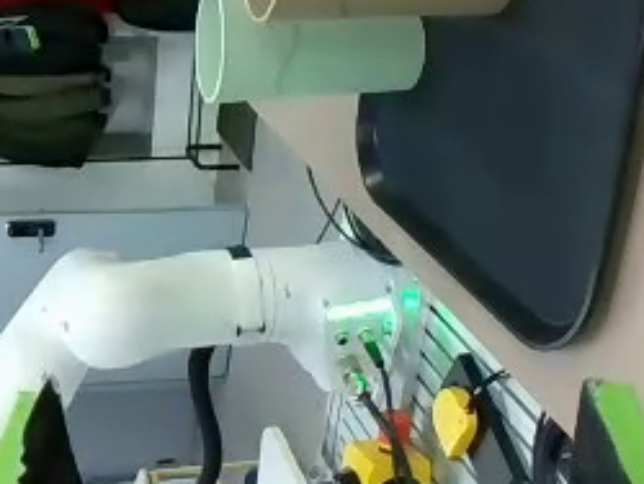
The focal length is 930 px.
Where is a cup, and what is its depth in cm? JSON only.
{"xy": [251, 60], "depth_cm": 63.3}
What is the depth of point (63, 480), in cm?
13.2
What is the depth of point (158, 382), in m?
5.115
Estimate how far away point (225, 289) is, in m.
1.000
